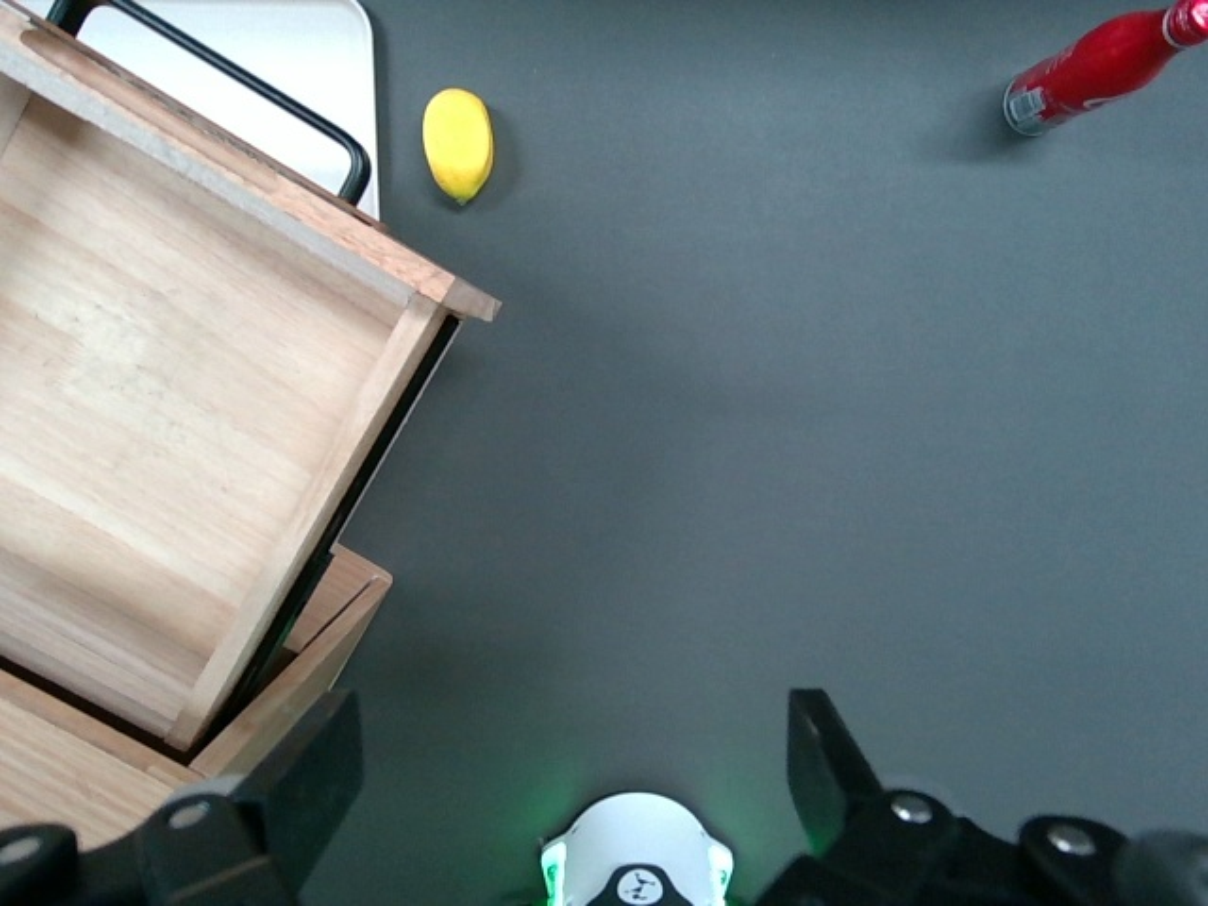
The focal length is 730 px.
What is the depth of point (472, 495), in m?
0.668
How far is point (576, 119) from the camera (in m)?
0.612
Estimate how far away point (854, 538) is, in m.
0.679
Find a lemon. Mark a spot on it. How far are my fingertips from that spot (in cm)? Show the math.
Where the fingertips would meet: pixel (567, 703), depth ≈ 15.5 cm
Lemon: pixel (459, 142), depth ≈ 57.6 cm
Forward = object depth - fingertip depth = 57.6 - 15.5 = 42.1 cm
Right of the fingertips ≈ -11.2 cm
Down from the fingertips ≈ -30.1 cm
Total distance = √(forward² + right² + down²) = √(42.1² + (-11.2)² + (-30.1)²) = 53.0 cm
